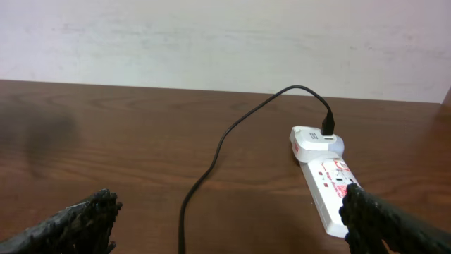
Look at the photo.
Please estimate the fingertips' distance from the white adapter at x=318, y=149. Measure in millimetres.
Answer:
275 mm.
